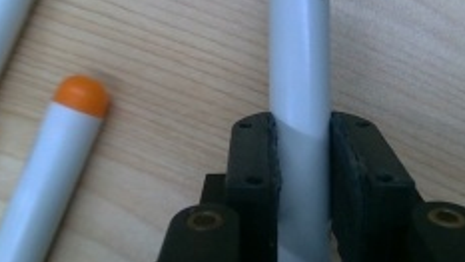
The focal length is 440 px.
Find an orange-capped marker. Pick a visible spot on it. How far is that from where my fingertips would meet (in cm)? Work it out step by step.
Where the fingertips would meet: pixel (299, 143), depth ≈ 11.2 cm
Orange-capped marker: pixel (78, 107), depth ≈ 12.2 cm
Forward = object depth - fingertip depth = 12.2 - 11.2 = 1.0 cm
Right of the fingertips ≈ -6.1 cm
Down from the fingertips ≈ -1.0 cm
Straight-line distance = √(forward² + right² + down²) = √(1.0² + (-6.1)² + (-1.0)²) = 6.3 cm
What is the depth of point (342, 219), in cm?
8.2
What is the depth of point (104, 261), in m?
0.131
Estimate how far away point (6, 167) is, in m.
0.135
